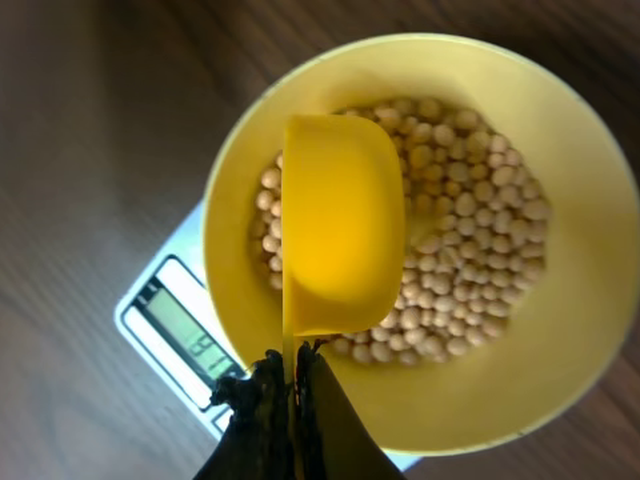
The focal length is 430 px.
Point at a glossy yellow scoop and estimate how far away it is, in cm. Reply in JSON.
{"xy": [343, 199], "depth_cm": 10.0}
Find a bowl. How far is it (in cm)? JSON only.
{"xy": [452, 407], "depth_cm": 13.6}
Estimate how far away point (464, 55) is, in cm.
11.5
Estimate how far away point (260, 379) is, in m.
0.086
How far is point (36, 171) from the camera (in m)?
0.252
